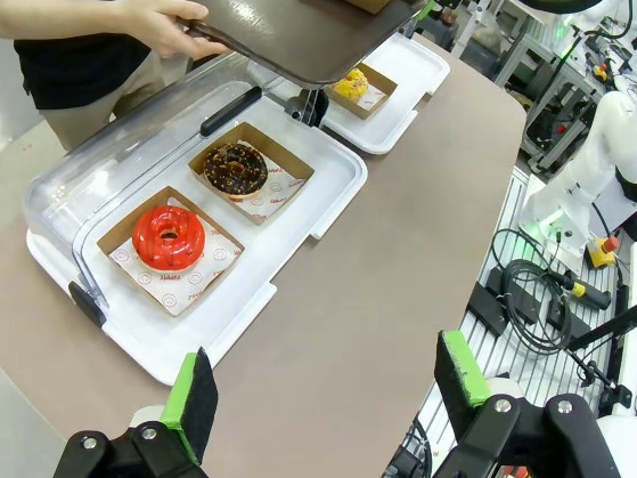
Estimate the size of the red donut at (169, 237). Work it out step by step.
Physical size ≈ 9.1 cm
Edge pixels: (132, 238), (204, 238)
Size in pixels = 204 - 132 = 72 px
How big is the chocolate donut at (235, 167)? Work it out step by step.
Physical size ≈ 9.2 cm
Edge pixels: (204, 171), (267, 171)
Size in pixels = 267 - 204 = 63 px
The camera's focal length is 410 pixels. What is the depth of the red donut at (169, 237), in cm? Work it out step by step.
Depth = focal length · physical size / size in pixels = 410 · 9.1 / 72 = 51.8 cm
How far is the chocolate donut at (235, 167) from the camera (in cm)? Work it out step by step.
Depth = focal length · physical size / size in pixels = 410 · 9.2 / 63 = 59.9 cm
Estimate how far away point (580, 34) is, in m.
1.757
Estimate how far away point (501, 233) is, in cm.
89.7
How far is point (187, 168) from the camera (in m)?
0.577
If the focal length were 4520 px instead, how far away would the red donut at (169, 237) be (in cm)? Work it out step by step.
Depth = focal length · physical size / size in pixels = 4520 · 9.1 / 72 = 571.3 cm
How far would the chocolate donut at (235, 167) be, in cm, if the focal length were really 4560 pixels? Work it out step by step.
Depth = focal length · physical size / size in pixels = 4560 · 9.2 / 63 = 665.9 cm
